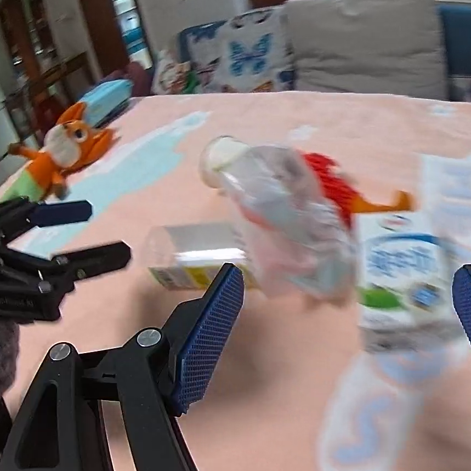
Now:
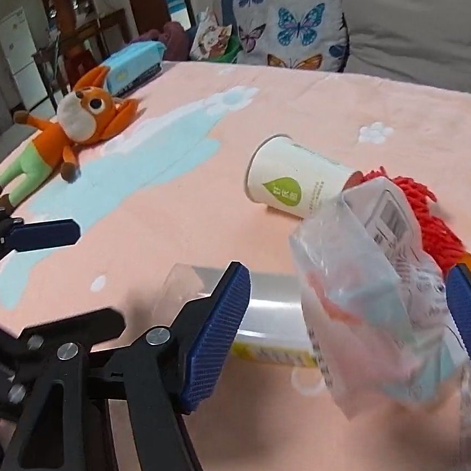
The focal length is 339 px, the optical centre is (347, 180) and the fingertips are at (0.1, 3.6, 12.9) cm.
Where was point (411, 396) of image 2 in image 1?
[316, 288]
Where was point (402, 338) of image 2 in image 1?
[298, 238]
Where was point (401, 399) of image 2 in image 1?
[308, 289]
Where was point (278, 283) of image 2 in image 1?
[224, 227]
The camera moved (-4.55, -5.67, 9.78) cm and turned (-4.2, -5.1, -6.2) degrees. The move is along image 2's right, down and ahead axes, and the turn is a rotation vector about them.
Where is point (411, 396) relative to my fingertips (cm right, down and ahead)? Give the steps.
Same point in image 1: (316, 288)
Lens distortion: too large to triangulate
Depth ≈ 15.4 cm
Right of the camera ≈ 3.4 cm
Down from the camera ≈ 11.7 cm
Offset = (right, down, depth) − fingertips = (3.4, 11.7, 15.4) − (0.1, 3.6, 12.9) = (3.3, 8.1, 2.5) cm
Between the fingers? no
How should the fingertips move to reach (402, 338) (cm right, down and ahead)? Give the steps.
Same point in image 1: (298, 238)
Lens distortion: too large to triangulate
Depth ≈ 15.5 cm
Right of the camera ≈ 2.7 cm
Down from the camera ≈ 7.9 cm
Offset = (right, down, depth) − fingertips = (2.7, 7.9, 15.5) − (0.1, 3.6, 12.9) = (2.6, 4.3, 2.6) cm
Between the fingers? no
